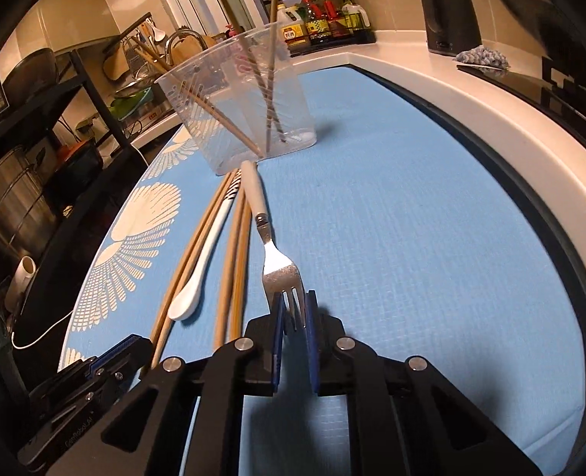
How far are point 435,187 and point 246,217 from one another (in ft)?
0.53

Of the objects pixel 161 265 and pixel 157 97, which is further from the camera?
pixel 157 97

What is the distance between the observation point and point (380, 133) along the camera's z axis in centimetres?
23.5

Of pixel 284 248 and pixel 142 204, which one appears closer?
pixel 284 248

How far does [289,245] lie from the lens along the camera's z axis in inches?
6.71

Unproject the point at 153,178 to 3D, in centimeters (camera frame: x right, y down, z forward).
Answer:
(-25.8, -11.1, 37.0)

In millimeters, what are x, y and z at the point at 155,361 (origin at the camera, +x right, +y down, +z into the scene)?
(-101, 90, 133)

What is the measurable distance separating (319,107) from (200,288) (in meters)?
0.33

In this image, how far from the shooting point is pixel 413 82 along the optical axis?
0.25 m

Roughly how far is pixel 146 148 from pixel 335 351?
92.8cm

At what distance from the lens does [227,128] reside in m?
0.25

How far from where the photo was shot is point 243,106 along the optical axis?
0.751 feet

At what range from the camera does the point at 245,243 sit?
181 mm

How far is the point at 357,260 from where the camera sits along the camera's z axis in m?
0.14

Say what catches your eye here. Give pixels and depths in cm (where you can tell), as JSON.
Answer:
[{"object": "fork", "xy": [272, 259], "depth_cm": 15.9}, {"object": "blue mat", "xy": [427, 229], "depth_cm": 14.0}, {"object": "back rack", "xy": [324, 26]}]

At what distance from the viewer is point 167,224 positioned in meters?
0.25

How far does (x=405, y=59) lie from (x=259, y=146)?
1.113 feet
